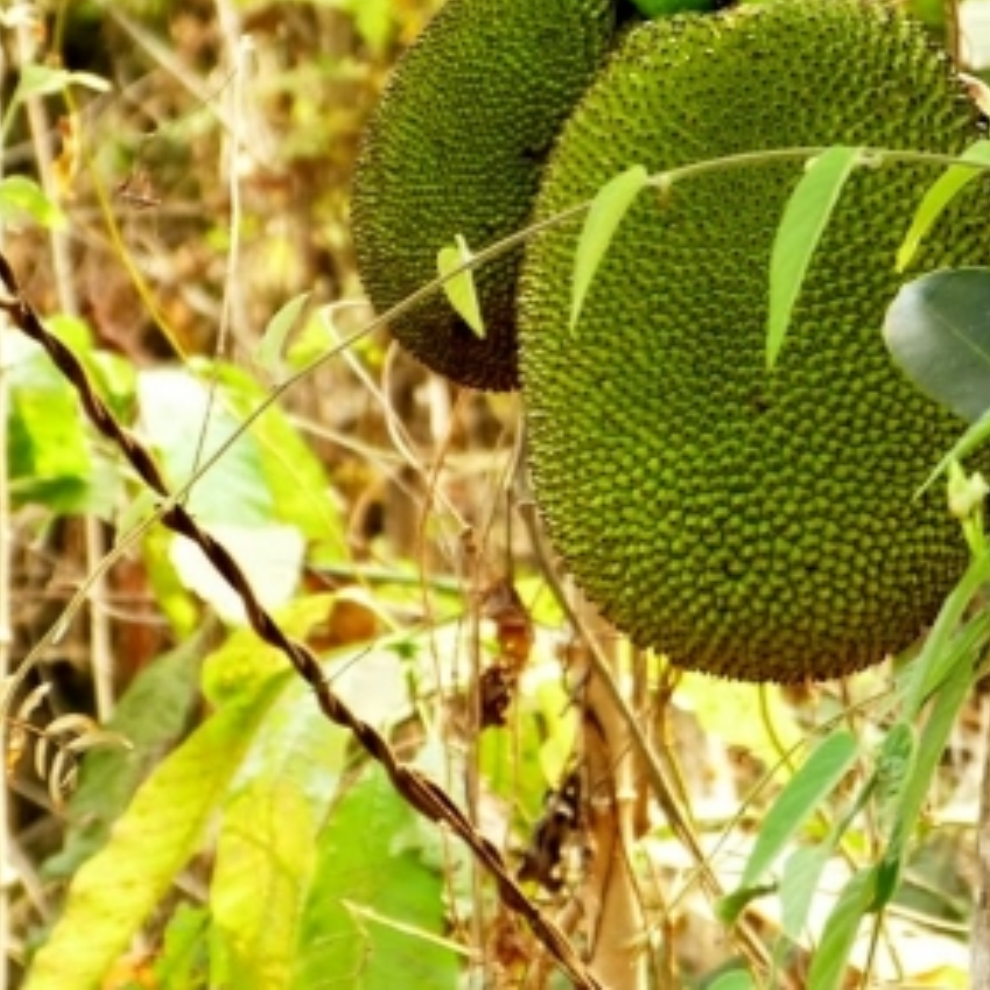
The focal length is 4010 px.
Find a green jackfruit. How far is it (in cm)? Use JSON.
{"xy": [683, 355], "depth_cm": 219.3}
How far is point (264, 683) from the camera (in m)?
2.911
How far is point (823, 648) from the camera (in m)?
2.190
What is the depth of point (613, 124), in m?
2.284
